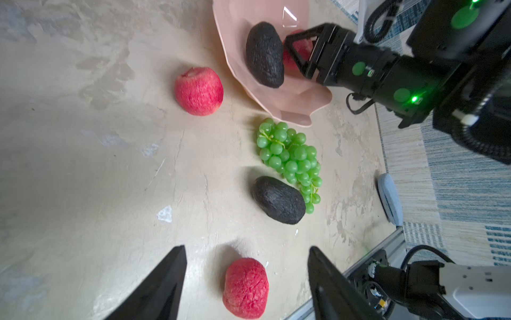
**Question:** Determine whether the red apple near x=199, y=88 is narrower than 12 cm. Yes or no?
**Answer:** yes

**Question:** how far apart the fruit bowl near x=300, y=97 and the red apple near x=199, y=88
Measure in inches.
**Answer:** about 8.3 in

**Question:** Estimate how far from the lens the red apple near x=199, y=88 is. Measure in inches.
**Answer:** about 7.5 in

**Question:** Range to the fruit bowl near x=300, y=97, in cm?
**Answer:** about 33.4 cm

